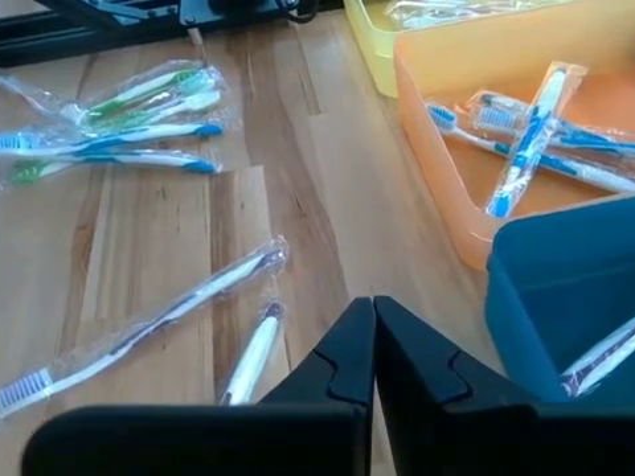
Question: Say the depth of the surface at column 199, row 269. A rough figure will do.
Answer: Looking through the camera, the surface at column 199, row 269 is about 29 centimeters away.

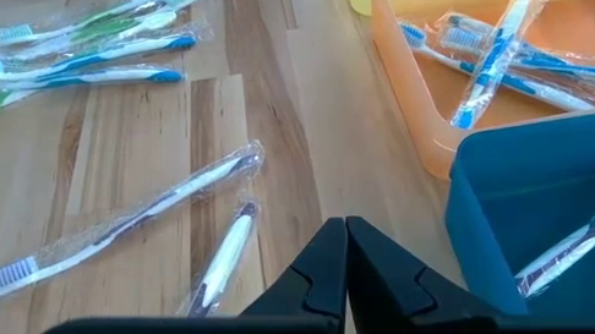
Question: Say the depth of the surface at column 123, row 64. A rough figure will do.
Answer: Looking through the camera, the surface at column 123, row 64 is about 36 centimeters away.

